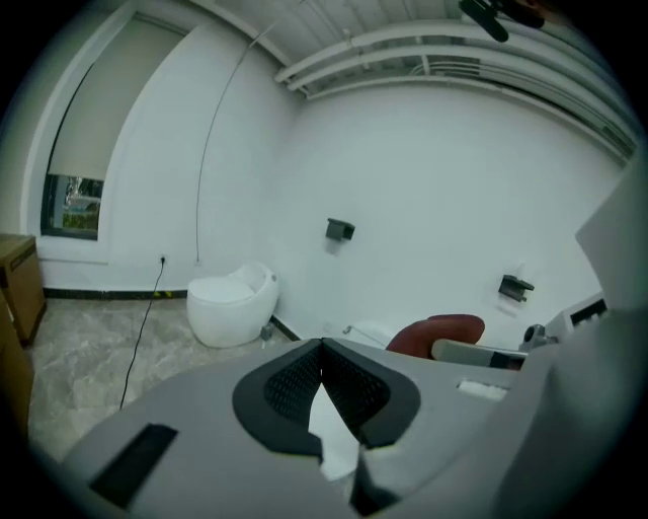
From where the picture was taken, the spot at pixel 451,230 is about 27.4 inches away.
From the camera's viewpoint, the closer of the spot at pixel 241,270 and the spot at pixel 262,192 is the spot at pixel 241,270.
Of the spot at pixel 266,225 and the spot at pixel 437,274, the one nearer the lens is the spot at pixel 437,274.
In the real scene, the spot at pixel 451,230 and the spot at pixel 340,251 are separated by 27.7 inches, point to point.
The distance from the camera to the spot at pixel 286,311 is 53.2 inches.
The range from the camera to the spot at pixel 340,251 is 42.5 inches.
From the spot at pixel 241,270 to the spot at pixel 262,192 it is 35.5 inches.
